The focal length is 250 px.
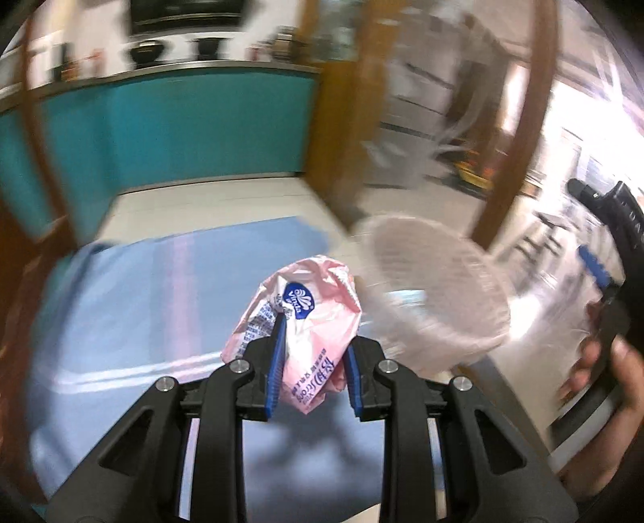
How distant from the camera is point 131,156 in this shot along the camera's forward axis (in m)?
1.087

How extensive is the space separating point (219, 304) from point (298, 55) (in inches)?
74.59

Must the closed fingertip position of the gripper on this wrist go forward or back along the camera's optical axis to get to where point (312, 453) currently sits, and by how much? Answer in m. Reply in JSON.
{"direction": "forward", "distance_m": 0.038}

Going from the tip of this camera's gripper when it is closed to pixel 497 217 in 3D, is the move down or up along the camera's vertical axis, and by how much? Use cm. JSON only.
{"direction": "up", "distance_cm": 14.2}

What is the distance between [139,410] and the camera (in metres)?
0.048

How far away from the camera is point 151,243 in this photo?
33.9cm

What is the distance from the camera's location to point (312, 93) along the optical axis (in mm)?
1291

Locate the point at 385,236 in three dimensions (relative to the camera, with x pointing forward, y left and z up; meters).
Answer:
(0.408, -0.124, 0.038)

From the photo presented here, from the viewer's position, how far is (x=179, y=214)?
113.6cm

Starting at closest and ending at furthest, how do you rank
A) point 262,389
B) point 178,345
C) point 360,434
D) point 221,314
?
point 262,389
point 360,434
point 178,345
point 221,314

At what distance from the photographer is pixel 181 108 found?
3.453ft

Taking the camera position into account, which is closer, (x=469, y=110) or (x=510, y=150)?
(x=510, y=150)

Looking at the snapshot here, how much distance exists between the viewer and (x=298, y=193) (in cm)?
149.6

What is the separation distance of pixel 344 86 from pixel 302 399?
1349mm

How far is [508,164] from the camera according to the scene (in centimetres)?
43.7

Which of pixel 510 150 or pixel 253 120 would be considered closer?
pixel 510 150

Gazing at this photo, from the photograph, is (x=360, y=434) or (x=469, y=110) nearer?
(x=360, y=434)

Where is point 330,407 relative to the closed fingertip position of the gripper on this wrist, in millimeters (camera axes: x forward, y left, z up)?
(76, -17, -107)

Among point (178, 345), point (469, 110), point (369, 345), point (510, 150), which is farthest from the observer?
point (469, 110)

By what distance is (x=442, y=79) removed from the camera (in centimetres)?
54.5

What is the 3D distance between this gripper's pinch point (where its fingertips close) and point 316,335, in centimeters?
3.1

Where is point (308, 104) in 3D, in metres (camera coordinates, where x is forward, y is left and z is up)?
(1.336, 0.026, 0.967)

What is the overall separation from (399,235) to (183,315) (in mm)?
370

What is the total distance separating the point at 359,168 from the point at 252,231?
32.86 inches

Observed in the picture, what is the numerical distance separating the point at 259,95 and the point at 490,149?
4.071ft

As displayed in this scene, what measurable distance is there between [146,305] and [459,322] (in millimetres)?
505

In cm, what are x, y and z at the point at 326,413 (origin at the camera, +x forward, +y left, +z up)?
(20.1, -1.4, -14.6)
